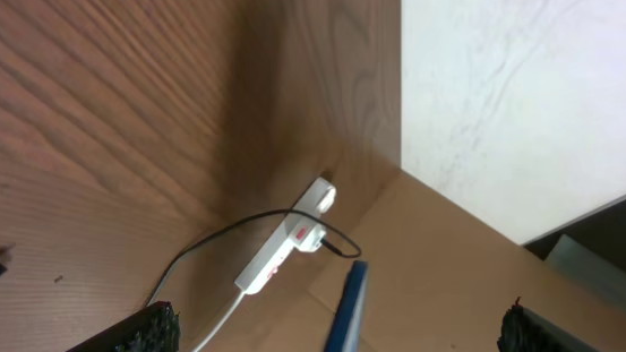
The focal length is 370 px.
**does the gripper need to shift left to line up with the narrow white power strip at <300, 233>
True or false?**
True.

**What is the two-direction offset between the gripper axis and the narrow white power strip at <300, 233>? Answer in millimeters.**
65 millimeters left; 216 millimeters down.

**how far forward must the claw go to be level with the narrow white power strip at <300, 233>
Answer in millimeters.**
386 millimeters.

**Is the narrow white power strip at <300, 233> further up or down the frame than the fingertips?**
Up.

